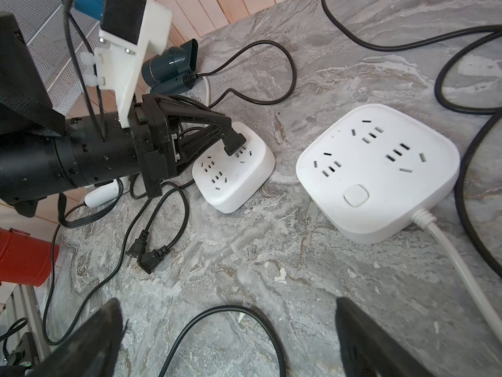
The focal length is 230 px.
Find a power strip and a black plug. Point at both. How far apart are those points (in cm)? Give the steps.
Power strip: at (235, 190), depth ~ 26.3 cm
Black plug: at (235, 146), depth ~ 27.2 cm
Offset in the image plane ~ 4.8 cm
Depth offset = 27.2 - 26.3 = 0.9 cm
Total distance = sqrt(offset in the image plane**2 + depth offset**2) = sqrt(4.8**2 + 0.9**2) = 4.9 cm
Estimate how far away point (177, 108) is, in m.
0.21
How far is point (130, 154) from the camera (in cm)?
19.8
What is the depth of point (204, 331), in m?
0.24
